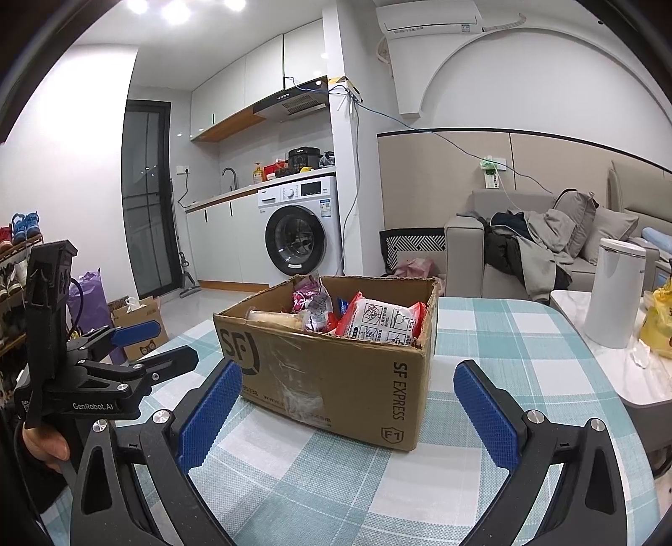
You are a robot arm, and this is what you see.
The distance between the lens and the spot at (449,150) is 6.6 ft.
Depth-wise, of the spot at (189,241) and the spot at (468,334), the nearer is the spot at (468,334).
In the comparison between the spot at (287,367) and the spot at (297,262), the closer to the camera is the spot at (287,367).
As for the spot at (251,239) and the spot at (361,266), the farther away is the spot at (251,239).
